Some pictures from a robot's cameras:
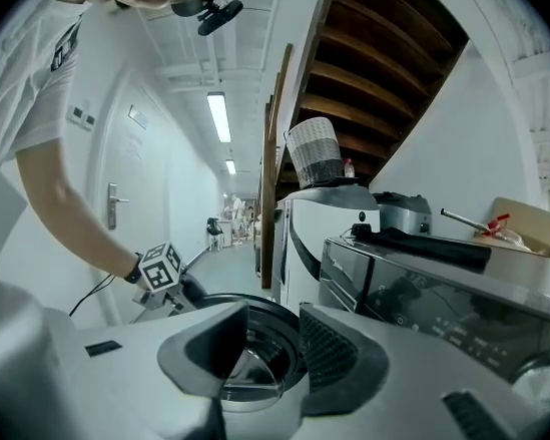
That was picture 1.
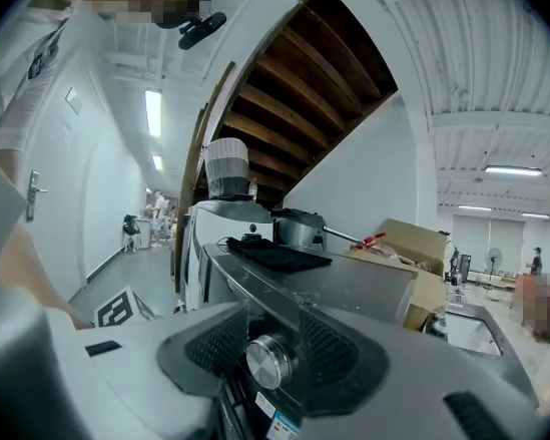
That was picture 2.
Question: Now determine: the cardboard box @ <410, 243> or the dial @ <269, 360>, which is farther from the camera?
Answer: The cardboard box.

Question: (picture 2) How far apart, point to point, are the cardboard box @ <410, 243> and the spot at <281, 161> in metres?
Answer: 1.60 metres.

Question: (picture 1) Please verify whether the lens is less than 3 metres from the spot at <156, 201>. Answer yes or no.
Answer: Yes.

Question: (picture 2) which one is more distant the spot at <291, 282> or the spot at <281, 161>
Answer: The spot at <281, 161>.

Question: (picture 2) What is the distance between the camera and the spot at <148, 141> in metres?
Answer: 2.49 metres.

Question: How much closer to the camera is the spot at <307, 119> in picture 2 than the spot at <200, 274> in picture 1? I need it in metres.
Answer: 0.70 metres.

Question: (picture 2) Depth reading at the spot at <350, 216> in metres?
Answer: 1.56 metres.

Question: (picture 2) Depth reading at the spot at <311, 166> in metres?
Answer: 1.89 metres.

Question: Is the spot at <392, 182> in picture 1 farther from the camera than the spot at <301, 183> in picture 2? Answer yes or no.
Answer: No.

